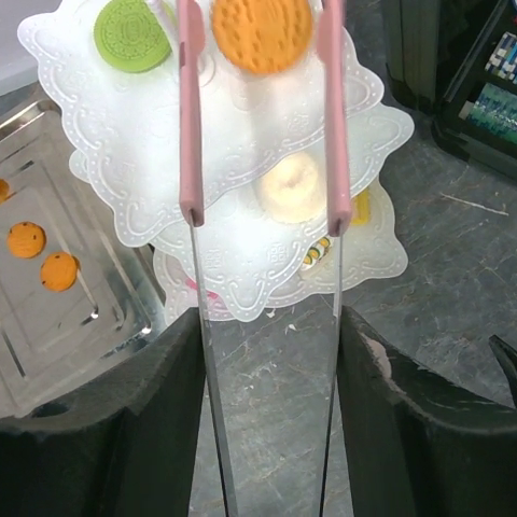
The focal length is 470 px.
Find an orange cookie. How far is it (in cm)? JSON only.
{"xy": [26, 239], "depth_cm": 51.7}
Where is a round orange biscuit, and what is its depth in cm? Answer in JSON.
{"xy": [61, 264], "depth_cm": 50.7}
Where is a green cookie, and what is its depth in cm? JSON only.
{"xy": [130, 40], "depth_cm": 24.2}
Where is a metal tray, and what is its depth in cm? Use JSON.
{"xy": [32, 339], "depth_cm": 50.7}
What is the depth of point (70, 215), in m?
0.52
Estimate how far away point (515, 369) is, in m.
0.29
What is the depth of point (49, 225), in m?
0.52
